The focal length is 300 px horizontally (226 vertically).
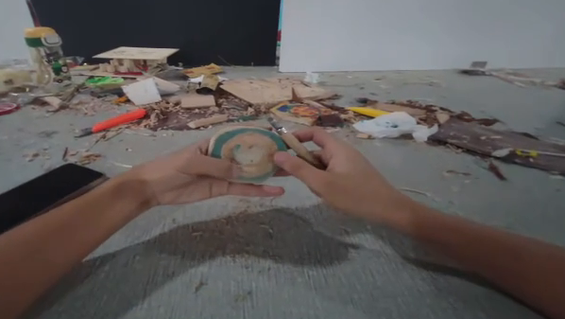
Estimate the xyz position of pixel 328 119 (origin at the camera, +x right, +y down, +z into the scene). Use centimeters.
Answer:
(8.3, -9.9, 56.7)

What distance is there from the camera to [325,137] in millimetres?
299

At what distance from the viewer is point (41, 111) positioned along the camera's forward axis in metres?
0.565

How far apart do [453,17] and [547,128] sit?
0.647 m

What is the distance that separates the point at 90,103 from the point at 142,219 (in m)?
0.479

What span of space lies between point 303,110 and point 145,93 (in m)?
0.365

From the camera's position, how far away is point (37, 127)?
1.630 feet

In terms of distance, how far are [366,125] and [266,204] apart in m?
0.303

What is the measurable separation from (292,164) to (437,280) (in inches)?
6.84

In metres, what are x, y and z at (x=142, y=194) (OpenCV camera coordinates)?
(-0.125, 0.042, 0.263)

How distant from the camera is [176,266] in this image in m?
0.282

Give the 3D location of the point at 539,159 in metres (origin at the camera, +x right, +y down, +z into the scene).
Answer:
(0.364, -0.006, 0.505)

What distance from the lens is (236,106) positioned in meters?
0.633

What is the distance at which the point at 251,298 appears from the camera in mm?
267

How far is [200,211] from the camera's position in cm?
34.6

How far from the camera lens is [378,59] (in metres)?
1.004

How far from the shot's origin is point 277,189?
0.943 feet
